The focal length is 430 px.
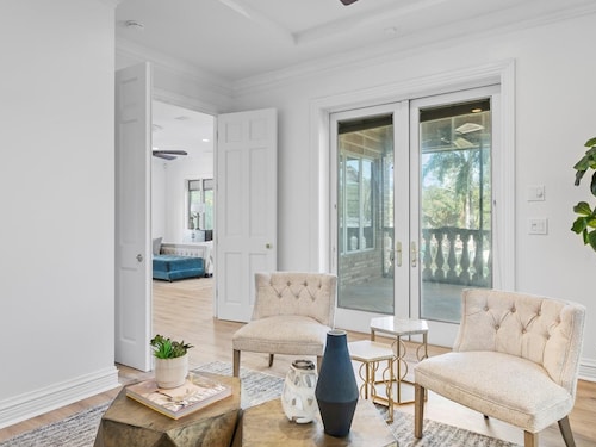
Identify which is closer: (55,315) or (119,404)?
(119,404)

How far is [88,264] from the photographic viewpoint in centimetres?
288

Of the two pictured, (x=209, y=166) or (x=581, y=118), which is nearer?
(x=581, y=118)

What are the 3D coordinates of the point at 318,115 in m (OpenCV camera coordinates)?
(0.22, -1.10, 4.33)

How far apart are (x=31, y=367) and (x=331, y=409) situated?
2.05 m

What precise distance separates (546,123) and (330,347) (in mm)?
2642

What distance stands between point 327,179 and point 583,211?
7.65ft

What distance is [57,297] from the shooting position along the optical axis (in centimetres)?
271

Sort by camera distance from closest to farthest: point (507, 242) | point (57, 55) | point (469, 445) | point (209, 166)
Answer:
point (469, 445)
point (57, 55)
point (507, 242)
point (209, 166)

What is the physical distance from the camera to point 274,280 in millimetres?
3205

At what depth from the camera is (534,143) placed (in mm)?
3140

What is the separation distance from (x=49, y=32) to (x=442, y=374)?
117 inches

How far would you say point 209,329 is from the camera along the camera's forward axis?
177 inches

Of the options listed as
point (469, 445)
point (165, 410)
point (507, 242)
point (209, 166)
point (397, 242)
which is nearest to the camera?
point (165, 410)

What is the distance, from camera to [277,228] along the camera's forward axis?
179 inches

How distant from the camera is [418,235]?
3870 mm

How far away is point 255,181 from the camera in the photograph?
4655mm

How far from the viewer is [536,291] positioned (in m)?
3.15

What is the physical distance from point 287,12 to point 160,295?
187 inches

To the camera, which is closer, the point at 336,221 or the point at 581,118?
the point at 581,118

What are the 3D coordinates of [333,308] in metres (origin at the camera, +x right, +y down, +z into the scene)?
(0.25, 0.60, 3.03)

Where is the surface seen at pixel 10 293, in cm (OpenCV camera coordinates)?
(-161, 39, 249)

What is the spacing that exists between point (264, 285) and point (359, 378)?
95 cm
